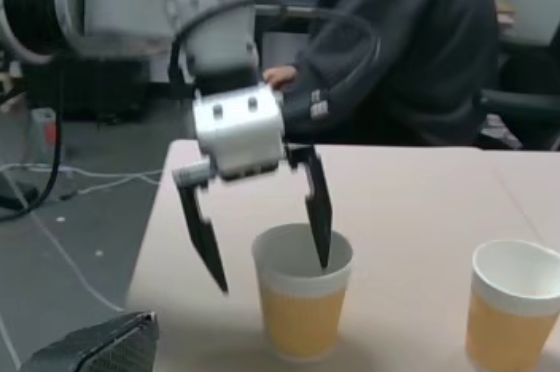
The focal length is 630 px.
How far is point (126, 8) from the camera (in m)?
0.415
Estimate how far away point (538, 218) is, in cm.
68.6
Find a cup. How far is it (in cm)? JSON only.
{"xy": [505, 344], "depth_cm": 45.0}
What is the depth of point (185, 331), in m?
0.494
